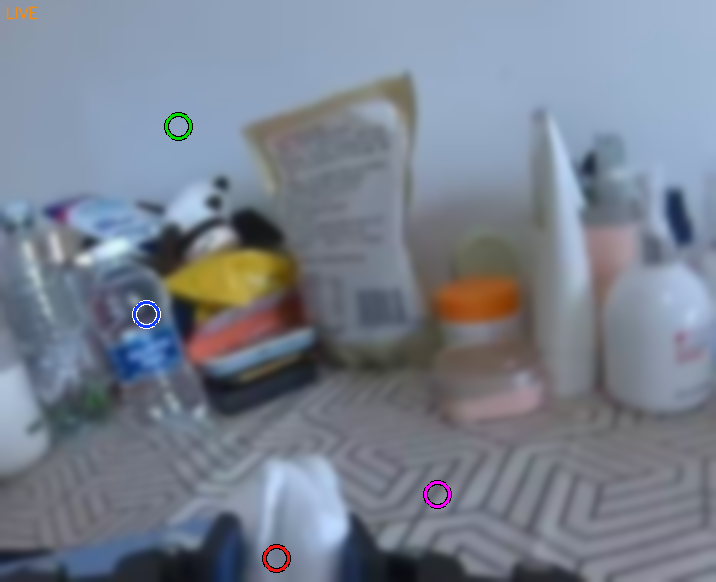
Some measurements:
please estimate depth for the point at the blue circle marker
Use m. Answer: 0.407 m
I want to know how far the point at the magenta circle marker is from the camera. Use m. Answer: 0.279 m
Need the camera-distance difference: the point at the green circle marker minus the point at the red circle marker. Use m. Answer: 0.560 m
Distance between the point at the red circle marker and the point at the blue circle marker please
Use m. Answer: 0.325 m
